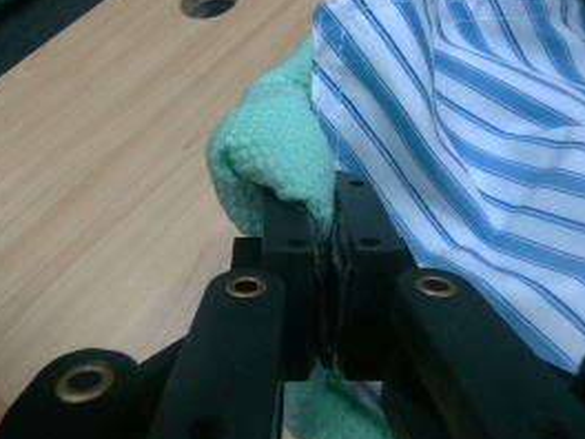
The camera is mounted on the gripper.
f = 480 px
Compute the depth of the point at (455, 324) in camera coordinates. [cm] about 6.3 centimetres
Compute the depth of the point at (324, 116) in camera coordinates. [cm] about 10.2 centimetres
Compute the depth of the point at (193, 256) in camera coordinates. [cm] about 27.3 centimetres
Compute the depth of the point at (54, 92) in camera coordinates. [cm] about 35.8 centimetres
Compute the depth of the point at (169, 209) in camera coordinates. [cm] about 29.2 centimetres
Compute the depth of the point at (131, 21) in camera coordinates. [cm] about 39.2 centimetres
